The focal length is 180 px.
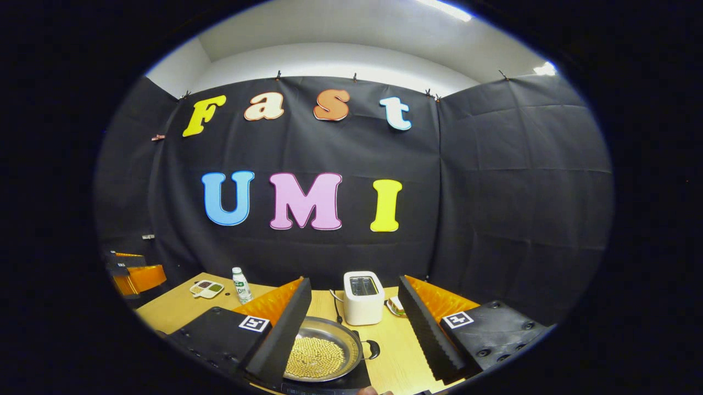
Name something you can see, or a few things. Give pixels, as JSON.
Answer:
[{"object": "tabletop", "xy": [165, 312]}]

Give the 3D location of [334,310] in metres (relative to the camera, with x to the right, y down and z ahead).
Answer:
(-0.071, 0.499, 0.584)

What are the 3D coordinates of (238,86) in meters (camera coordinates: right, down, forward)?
(-0.823, -0.940, 0.805)

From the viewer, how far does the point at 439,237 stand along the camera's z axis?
3.400 ft

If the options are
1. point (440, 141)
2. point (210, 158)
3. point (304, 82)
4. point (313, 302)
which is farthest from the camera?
point (440, 141)

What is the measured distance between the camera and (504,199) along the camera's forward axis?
2.197 ft

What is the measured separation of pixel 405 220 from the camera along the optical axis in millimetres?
1010

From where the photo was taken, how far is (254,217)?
33.18 inches

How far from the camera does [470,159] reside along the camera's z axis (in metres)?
0.883

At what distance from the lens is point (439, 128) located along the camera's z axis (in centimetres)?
112.2

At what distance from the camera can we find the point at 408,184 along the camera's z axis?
102.4 cm

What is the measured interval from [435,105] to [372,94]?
54.8 centimetres

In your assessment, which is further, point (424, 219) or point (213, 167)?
point (424, 219)

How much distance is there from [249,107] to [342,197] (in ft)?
2.963

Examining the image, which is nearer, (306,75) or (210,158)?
(210,158)

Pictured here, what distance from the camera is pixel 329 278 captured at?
0.921 metres

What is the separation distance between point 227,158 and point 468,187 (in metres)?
1.419

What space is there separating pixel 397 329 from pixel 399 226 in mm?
668
